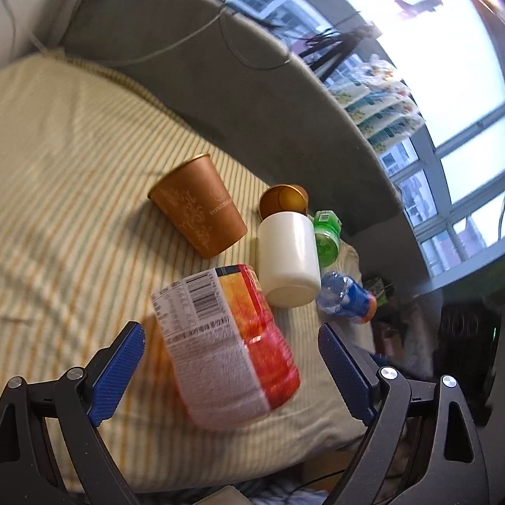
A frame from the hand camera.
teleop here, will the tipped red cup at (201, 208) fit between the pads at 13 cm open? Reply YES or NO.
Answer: YES
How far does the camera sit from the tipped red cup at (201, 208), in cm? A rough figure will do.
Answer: 20 cm
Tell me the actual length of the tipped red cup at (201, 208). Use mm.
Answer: 83 mm
